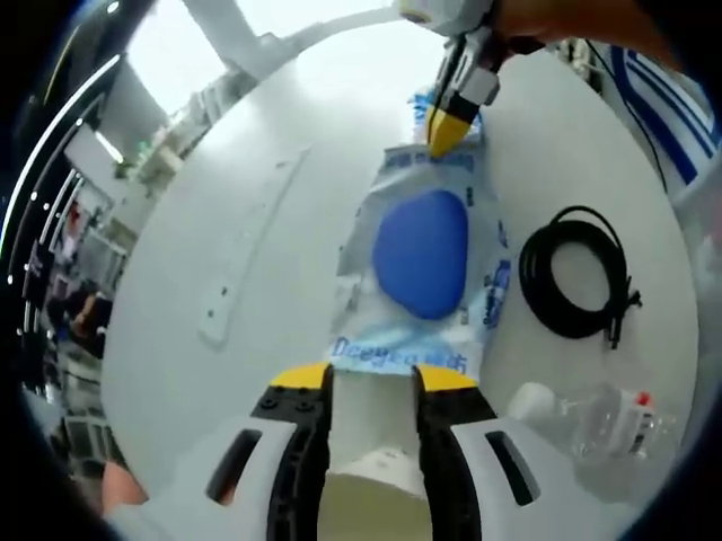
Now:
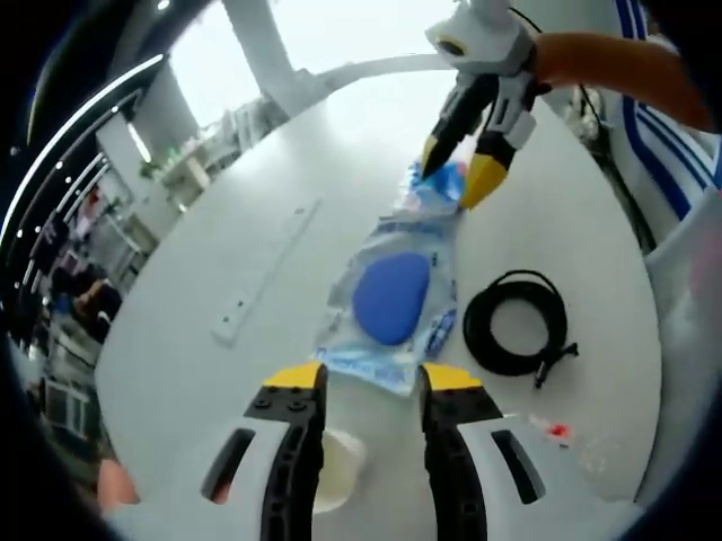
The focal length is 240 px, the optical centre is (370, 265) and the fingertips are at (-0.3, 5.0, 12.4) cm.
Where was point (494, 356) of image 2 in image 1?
[561, 315]
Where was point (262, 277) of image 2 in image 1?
[246, 254]
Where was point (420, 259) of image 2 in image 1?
[451, 198]
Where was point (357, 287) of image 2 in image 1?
[375, 245]
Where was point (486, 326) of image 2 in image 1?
[548, 278]
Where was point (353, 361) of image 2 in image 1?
[389, 350]
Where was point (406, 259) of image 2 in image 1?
[433, 200]
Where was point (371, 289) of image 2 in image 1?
[394, 244]
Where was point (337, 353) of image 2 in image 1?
[364, 342]
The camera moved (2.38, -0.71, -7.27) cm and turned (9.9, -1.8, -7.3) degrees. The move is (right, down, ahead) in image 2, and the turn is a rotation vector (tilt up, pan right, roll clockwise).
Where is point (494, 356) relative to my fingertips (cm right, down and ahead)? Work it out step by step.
Same point in image 1: (561, 315)
Lens distortion: too large to triangulate
Depth: about 19.0 cm
Right of the camera: about 11.6 cm
Down from the camera: about 8.5 cm
Offset = (right, down, depth) - fingertips = (11.6, 8.5, 19.0) - (-0.3, 5.0, 12.4) = (11.9, 3.5, 6.6) cm
Would closing now pinch that exact spot? no
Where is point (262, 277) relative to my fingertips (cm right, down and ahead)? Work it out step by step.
Same point in image 1: (246, 254)
Lens distortion: small
With the camera's turn undone = (246, 254) rotated by (-9.9, 1.8, 7.3) degrees = (255, 280)
Disparity in x = 255 - 262 = -7 px, too small to triangulate
Depth: about 33.2 cm
Right of the camera: about -16.1 cm
Down from the camera: about 1.9 cm
Offset = (right, down, depth) - fingertips = (-16.1, 1.9, 33.2) - (-0.3, 5.0, 12.4) = (-15.8, -3.1, 20.8) cm
Would closing now pinch that exact spot? no
